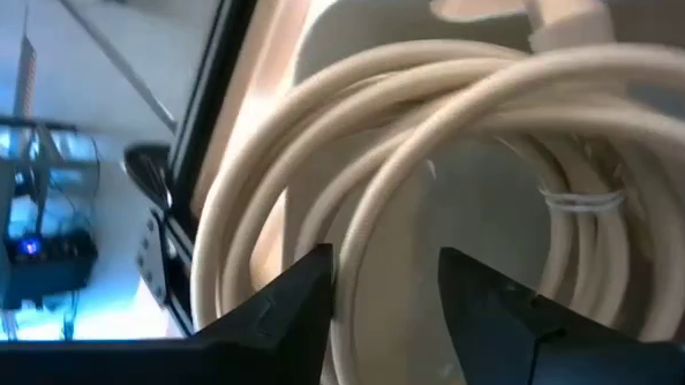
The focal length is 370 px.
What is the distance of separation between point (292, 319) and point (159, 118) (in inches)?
90.67

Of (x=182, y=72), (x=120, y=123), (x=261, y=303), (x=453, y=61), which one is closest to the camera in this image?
(x=261, y=303)

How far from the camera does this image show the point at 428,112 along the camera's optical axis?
100 millimetres

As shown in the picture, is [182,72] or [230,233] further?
[182,72]

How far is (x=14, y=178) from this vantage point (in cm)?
242.5

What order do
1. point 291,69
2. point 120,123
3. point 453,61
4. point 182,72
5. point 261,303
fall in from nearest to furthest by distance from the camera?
point 261,303
point 453,61
point 291,69
point 182,72
point 120,123

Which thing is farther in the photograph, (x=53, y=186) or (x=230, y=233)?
(x=53, y=186)

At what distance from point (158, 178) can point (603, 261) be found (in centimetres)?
31.6

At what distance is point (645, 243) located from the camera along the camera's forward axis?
0.106m

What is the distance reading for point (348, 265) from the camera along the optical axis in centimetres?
9.6

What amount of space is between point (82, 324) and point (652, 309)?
3735 mm

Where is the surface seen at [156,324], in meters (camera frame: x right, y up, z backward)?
(-0.169, -0.120, -0.339)

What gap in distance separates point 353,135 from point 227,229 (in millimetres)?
48

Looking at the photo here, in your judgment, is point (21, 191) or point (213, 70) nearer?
point (213, 70)

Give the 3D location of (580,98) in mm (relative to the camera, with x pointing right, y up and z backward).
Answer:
(58, 23, -90)

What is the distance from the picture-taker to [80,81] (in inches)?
110.88

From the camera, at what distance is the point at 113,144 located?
248.8 centimetres

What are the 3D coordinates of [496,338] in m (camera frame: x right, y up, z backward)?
(0.030, -0.028, -0.071)

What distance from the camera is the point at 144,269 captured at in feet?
1.096

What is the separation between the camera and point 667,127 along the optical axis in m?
0.081

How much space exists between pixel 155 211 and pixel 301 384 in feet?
0.934

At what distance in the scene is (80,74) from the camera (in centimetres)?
281.2

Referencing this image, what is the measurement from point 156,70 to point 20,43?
2.220m
